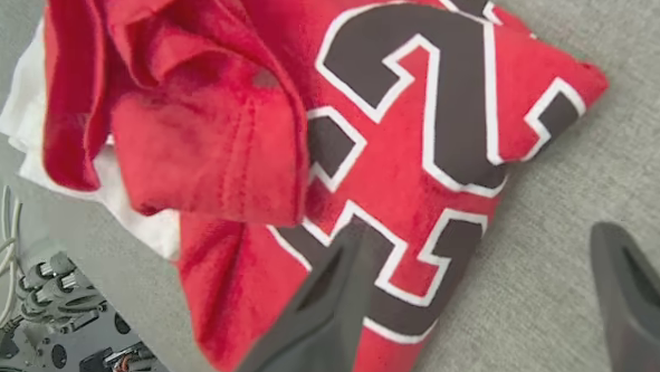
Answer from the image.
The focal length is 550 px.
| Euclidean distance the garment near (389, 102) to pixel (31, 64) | 186 millimetres |
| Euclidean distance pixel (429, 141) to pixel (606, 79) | 55 millimetres |
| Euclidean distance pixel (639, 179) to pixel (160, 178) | 131 millimetres |
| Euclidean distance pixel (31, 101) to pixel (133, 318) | 103 millimetres |
